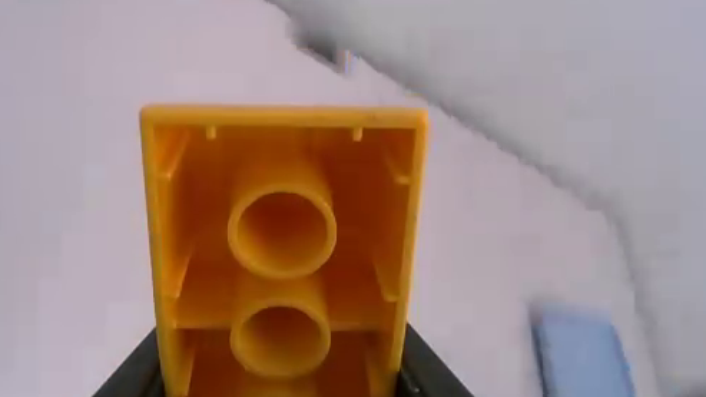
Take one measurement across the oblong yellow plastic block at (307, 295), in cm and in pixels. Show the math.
Physical size: about 3.2 cm
Endpoints: (155, 295), (408, 295)
Size in pixels = 408 - 155 = 253 px
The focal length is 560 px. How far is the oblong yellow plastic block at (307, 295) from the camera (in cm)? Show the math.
Distance from the camera = focal length * physical size / size in pixels = 560 * 3.2 / 253 = 7.1 cm
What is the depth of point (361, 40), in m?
0.558
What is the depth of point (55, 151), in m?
0.300
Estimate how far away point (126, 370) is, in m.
0.073
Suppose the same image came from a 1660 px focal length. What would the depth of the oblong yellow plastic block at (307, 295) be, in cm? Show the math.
Distance from the camera = focal length * physical size / size in pixels = 1660 * 3.2 / 253 = 21.0 cm
